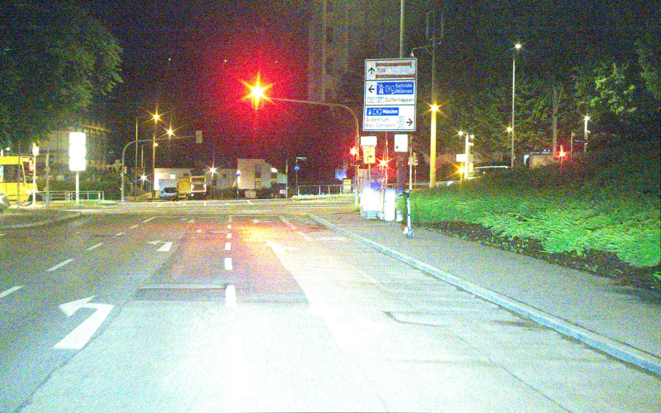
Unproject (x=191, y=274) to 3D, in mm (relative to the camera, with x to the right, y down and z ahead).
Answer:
(-2165, 1142, 18751)

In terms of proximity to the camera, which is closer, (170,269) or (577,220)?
(170,269)

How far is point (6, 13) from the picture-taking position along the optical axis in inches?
1576

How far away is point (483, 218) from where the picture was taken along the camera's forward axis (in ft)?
108

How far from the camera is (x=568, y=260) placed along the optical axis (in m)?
21.6

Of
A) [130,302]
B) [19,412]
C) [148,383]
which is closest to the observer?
[19,412]

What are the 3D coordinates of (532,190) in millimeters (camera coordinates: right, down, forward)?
(5519, -309, 31901)

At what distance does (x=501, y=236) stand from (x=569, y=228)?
4777 millimetres

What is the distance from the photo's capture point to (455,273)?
1970 cm

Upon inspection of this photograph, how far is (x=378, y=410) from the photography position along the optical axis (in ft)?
26.2

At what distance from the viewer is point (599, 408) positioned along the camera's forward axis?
8.29 m

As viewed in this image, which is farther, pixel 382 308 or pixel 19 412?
pixel 382 308

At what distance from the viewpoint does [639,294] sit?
625 inches

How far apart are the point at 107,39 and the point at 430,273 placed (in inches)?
935

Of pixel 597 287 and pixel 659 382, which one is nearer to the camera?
pixel 659 382

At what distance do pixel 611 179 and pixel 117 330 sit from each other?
21028mm

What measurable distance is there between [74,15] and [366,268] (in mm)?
21643

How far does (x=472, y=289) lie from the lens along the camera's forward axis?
17.8 metres

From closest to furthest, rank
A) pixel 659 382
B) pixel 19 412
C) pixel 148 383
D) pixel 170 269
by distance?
pixel 19 412
pixel 148 383
pixel 659 382
pixel 170 269

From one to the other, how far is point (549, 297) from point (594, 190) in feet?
48.5

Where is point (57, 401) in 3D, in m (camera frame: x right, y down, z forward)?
(-1.84, 1.34, 8.02)

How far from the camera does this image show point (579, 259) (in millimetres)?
21258

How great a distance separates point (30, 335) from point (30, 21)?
28.9 meters
